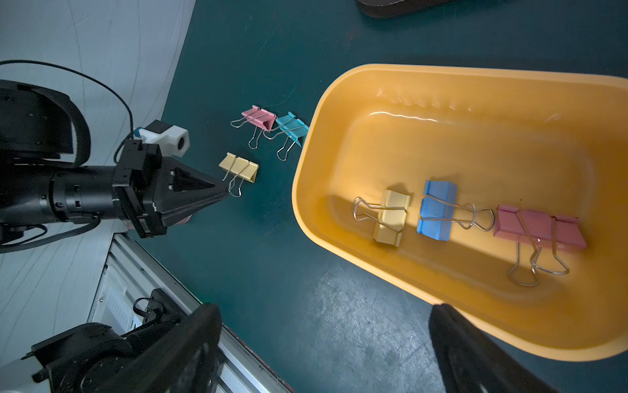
Please state how far the inner pink clip at pixel 540,226 has to travel left/right, up/down and forward/back, in directions relative to the camera, to get to the inner yellow clip at pixel 391,218.
Left: 0.104 m, up: 0.001 m and forward: 0.054 m
Relative to the gripper's fingertips, which is farther away, the storage box at pixel 442,153 or the teal clip at pixel 290,128?
The teal clip
In the picture, is the yellow binder clip at pixel 239,166 further left or further right than the storage box at pixel 442,153?
Left
Straight-line check: does the blue clip at pixel 437,210 lie within 0.4 m of the fingertips? True or false?
True
In this wrist-camera image, is the yellow binder clip at pixel 239,166 farther from the camera than the blue clip at pixel 437,210 or closer to it?
Farther
For reaching the yellow binder clip at pixel 239,166, does the inner pink clip at pixel 540,226 go up or down in the picture?
Up
